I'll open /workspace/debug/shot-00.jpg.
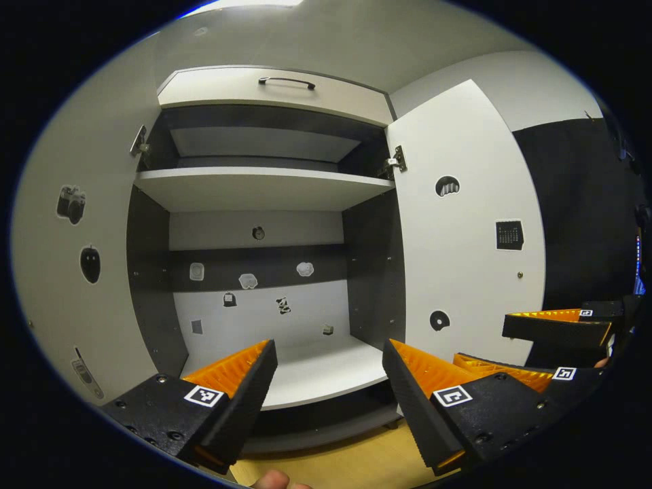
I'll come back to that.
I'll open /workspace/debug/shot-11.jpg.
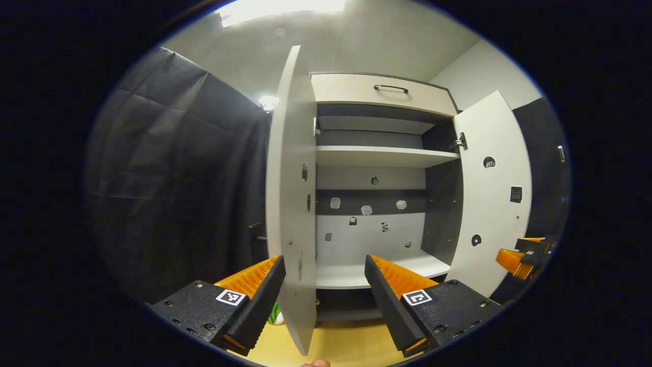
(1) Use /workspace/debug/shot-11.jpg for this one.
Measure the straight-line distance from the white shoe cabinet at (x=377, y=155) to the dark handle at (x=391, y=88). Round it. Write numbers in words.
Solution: twenty-six centimetres
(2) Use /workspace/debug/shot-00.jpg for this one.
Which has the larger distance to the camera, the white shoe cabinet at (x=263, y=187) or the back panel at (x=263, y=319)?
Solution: the back panel
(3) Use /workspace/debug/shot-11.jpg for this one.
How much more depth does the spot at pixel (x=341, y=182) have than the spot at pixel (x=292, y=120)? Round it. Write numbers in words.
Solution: fifty-two centimetres
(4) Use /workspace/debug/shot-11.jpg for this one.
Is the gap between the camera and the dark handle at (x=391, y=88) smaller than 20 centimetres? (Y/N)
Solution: N
